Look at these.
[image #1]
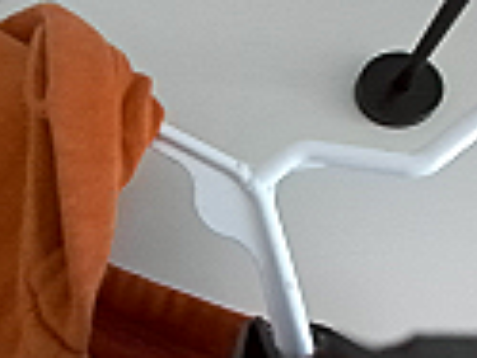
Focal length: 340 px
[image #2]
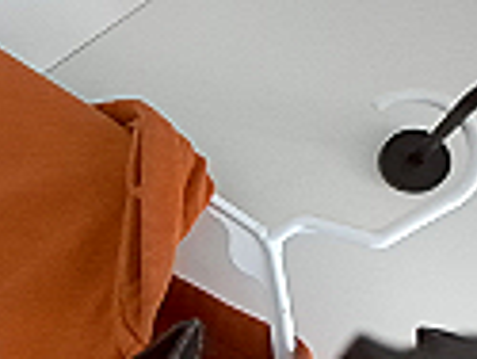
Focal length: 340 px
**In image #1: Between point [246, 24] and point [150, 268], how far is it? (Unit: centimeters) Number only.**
18.1

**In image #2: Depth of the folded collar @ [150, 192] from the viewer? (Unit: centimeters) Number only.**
16.5

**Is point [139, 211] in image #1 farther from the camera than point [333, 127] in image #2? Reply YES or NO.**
NO.

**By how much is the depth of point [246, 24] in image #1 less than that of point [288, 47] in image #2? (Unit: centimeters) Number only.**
5.5

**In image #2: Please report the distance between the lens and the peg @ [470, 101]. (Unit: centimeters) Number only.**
16.5

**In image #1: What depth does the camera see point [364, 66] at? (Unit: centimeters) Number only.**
22.7

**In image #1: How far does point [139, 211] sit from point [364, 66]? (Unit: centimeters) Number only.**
17.2

